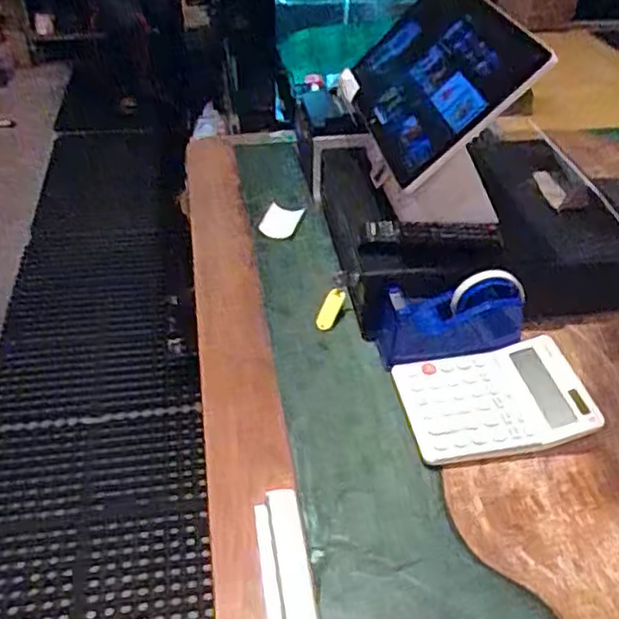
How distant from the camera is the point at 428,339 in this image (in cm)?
77.4

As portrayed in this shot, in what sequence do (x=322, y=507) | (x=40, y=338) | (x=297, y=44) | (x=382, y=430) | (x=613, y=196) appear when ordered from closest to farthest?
(x=322, y=507), (x=382, y=430), (x=613, y=196), (x=297, y=44), (x=40, y=338)

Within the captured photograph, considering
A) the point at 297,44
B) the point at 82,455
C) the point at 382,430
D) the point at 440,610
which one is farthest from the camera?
the point at 82,455

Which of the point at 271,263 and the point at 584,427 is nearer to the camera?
the point at 584,427

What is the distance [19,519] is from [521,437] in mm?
1369

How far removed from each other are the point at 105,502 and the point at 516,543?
4.269 feet

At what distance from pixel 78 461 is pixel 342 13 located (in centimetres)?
123.9

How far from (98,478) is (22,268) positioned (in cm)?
91.9

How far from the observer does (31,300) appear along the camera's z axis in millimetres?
2300

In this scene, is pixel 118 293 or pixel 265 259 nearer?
pixel 265 259

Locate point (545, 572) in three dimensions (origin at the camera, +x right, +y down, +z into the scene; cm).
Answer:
(20.2, 22.6, 59.4)

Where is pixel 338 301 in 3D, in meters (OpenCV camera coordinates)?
(0.036, -0.010, 0.848)

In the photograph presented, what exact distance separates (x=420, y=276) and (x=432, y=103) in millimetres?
190

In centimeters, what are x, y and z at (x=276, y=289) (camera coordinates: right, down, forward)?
(-4.3, -2.6, 91.5)

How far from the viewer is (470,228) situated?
800 mm

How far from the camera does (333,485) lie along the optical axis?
0.660 meters

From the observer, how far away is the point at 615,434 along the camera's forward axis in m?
0.713

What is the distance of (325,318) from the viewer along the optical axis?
33.33 inches

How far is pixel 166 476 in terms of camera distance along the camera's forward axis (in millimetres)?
1743

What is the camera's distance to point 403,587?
589 mm

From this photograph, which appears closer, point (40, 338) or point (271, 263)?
point (271, 263)

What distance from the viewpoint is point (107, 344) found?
208.8 centimetres

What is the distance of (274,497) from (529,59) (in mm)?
470
